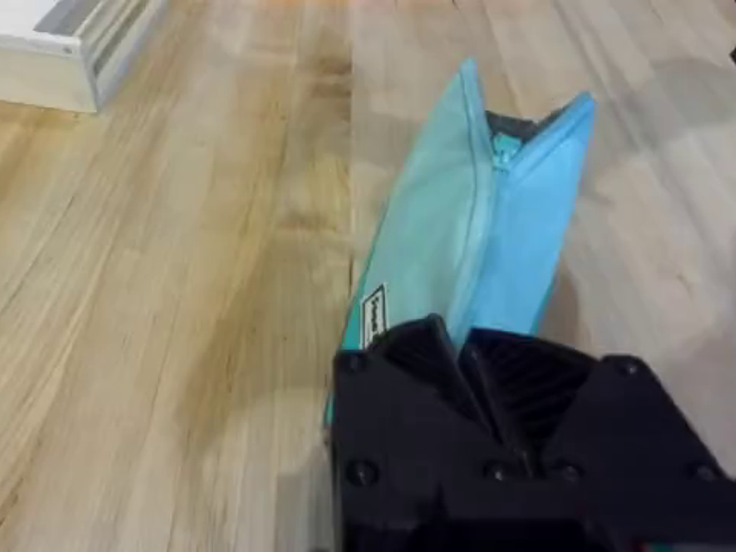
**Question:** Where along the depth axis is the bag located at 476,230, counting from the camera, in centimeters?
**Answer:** 22.7cm

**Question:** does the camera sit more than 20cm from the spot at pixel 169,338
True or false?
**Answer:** True

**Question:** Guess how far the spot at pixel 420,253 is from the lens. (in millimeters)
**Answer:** 241mm

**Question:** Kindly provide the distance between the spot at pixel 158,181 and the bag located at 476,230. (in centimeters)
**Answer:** 22.1cm

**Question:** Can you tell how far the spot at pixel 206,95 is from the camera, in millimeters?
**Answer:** 418mm

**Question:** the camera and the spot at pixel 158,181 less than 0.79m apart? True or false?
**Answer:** True

